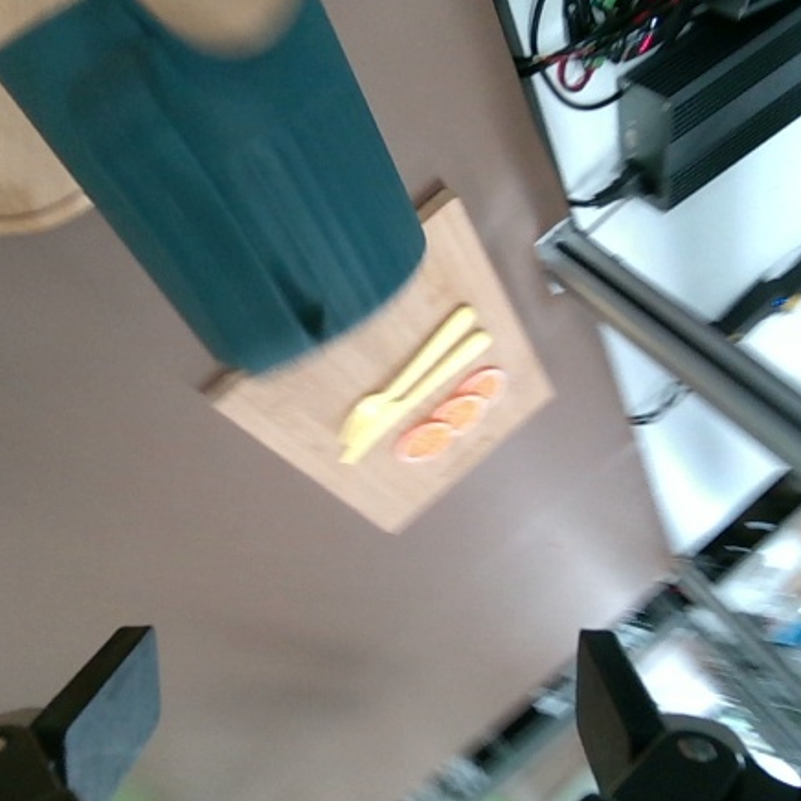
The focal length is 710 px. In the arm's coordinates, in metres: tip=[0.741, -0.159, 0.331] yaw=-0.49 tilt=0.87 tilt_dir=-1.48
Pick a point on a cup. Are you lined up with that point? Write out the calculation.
Cup: at (215, 182)
Spot straight below the gripper: (37, 149)
Offset right in the picture ≈ 0.013 m
Offset up in the picture ≈ 0.086 m (measured parallel to the ground, though from here the point appears below the landing spot)
Picture right, in the arm's axes = (cos(yaw), sin(yaw)) = (cos(-0.49), sin(-0.49)) = (0.882, -0.471)
Picture up, in the arm's axes = (-sin(yaw), cos(yaw)) = (0.471, 0.882)
Move = offset right × picture right + offset up × picture up = 0.013 × (0.882, -0.471) + 0.086 × (0.471, 0.882) = (0.052, 0.070) m
Target = tip + move = (0.741, -0.159) + (0.052, 0.070) = (0.793, -0.089) m
Distance to move = √(0.052² + 0.070²) = 0.087 m
Lined up (within 0.02 m)? 0.087 ≥ 0.02, so no
